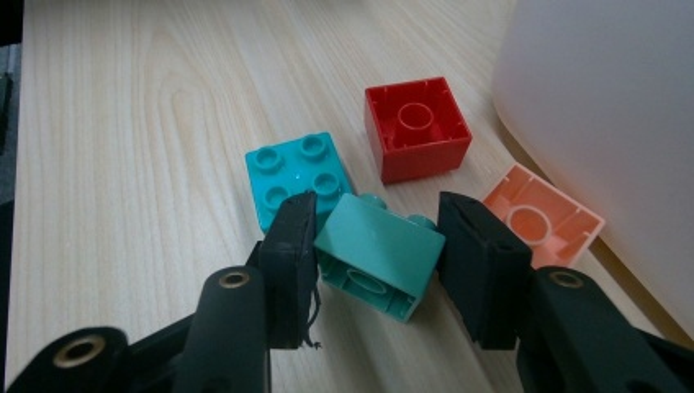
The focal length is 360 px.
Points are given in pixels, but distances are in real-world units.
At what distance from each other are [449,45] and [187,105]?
0.132m

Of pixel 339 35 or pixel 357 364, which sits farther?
pixel 339 35

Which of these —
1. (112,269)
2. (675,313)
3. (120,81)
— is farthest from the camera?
(120,81)

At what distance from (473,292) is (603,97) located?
66 millimetres

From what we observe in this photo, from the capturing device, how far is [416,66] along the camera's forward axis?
17.4 cm

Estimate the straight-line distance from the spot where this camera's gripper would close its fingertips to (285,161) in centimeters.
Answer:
3.7

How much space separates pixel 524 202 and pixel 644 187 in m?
0.031

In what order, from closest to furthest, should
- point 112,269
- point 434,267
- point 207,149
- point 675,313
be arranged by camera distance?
point 434,267 < point 675,313 < point 112,269 < point 207,149

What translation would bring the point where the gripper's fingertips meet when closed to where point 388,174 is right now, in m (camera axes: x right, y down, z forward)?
(0.007, -0.015, 0.019)

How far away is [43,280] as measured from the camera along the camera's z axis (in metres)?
0.123

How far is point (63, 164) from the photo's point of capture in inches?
5.82

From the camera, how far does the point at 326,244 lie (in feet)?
0.265

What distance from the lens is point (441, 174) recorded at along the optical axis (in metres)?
0.141

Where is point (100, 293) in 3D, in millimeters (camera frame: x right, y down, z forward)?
(-84, 33, 121)

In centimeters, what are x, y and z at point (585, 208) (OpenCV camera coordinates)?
(7.2, 0.4, 10.6)

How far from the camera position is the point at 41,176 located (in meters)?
0.145

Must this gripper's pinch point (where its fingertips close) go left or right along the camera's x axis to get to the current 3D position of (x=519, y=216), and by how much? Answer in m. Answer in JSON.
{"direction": "right", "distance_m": 0.045}

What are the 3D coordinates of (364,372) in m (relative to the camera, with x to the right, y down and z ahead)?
(0.005, 0.053, 0.107)

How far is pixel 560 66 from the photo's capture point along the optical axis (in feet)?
0.343

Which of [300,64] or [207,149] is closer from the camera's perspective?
[207,149]

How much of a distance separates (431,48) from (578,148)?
9.7cm

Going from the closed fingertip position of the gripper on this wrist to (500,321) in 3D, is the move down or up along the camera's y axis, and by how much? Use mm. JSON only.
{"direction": "down", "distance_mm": 19}

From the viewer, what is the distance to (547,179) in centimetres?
13.9

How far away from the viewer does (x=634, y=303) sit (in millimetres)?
115

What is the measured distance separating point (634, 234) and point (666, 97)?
0.136 ft

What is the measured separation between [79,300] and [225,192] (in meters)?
0.060

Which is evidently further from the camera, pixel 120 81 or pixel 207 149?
pixel 120 81
